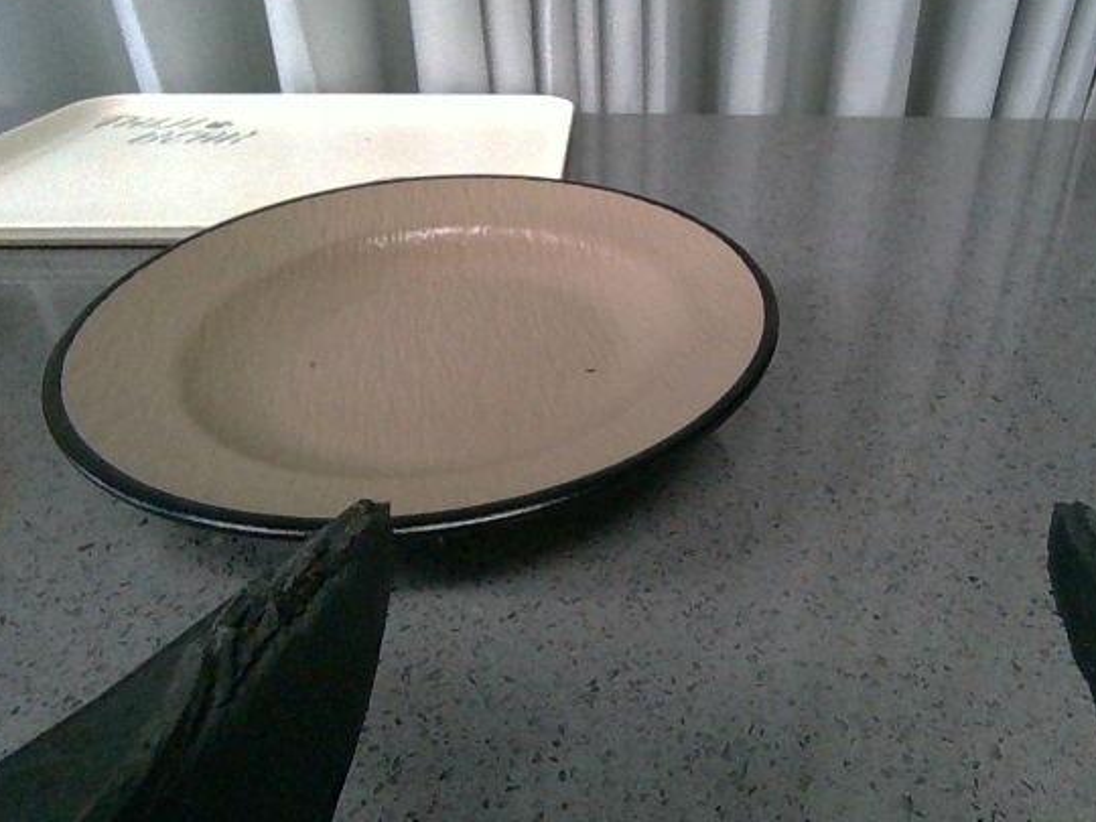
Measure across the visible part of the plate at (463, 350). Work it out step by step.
Physical span ~ 21.3 cm
Edge pixels: (47, 416), (772, 295)
Span in pixels = sqrt((772 - 47)**2 + (416 - 295)**2) = 735 px
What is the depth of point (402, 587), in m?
0.221
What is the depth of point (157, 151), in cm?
55.5
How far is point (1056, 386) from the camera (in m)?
0.316
